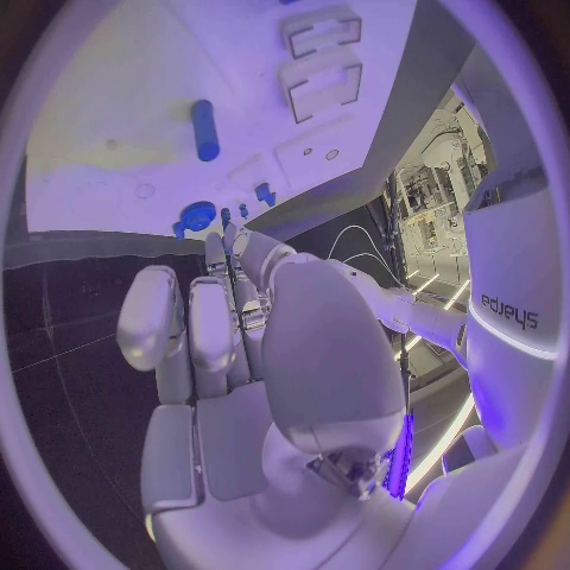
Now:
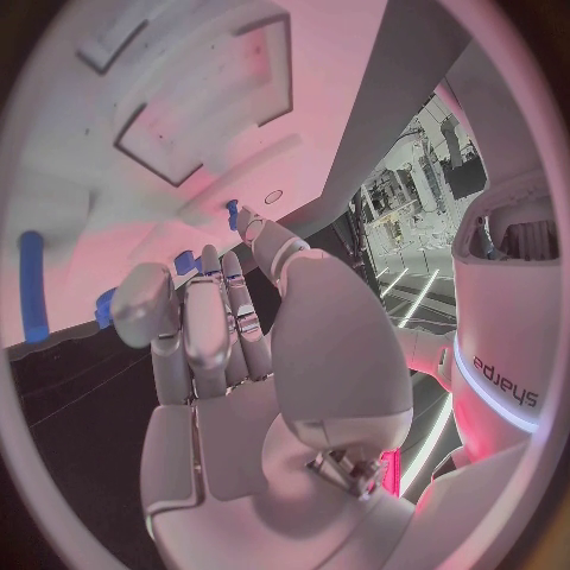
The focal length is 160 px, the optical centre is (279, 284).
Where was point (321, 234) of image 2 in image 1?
[357, 212]
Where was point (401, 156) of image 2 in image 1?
[440, 153]
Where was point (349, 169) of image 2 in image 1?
[385, 147]
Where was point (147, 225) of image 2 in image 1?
[255, 147]
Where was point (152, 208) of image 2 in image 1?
[265, 135]
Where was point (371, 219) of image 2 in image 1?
[405, 215]
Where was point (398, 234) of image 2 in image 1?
[432, 235]
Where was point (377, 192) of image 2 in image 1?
[413, 189]
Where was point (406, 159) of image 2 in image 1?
[444, 158]
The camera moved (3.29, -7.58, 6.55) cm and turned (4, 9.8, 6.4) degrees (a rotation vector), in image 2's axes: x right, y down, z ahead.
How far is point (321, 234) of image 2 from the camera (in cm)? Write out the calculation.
In image 1: (357, 212)
Lens distortion: too large to triangulate
Depth by eye: about 69.5 cm
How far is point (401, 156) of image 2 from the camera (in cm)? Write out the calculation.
In image 1: (440, 153)
Lens distortion: too large to triangulate
Depth by eye: about 171.4 cm
